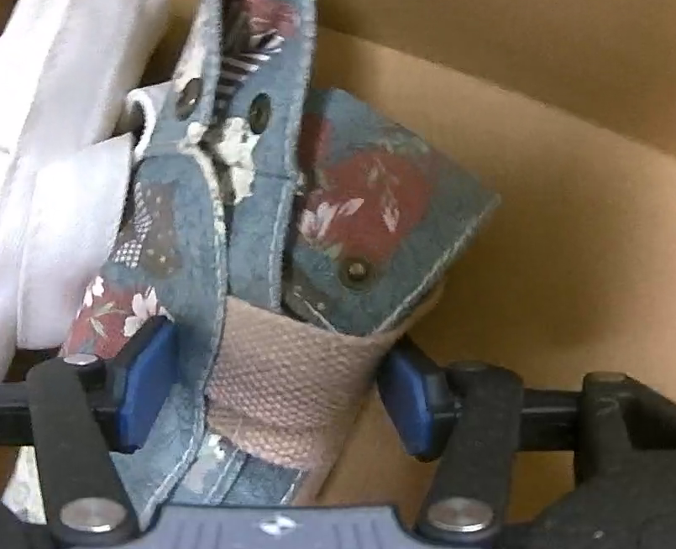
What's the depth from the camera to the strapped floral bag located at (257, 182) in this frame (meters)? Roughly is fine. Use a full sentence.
The strapped floral bag located at (257, 182) lies at roughly 0.12 meters from the camera.
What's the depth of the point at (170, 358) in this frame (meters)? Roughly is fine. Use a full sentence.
The point at (170, 358) lies at roughly 0.12 meters from the camera.
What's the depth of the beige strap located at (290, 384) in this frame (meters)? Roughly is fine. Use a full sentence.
The beige strap located at (290, 384) lies at roughly 0.13 meters from the camera.
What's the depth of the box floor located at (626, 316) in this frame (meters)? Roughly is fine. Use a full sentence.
The box floor located at (626, 316) lies at roughly 0.17 meters from the camera.
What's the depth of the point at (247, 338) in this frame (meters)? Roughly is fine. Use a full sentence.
The point at (247, 338) lies at roughly 0.13 meters from the camera.
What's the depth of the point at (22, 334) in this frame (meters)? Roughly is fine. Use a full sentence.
The point at (22, 334) lies at roughly 0.16 meters from the camera.
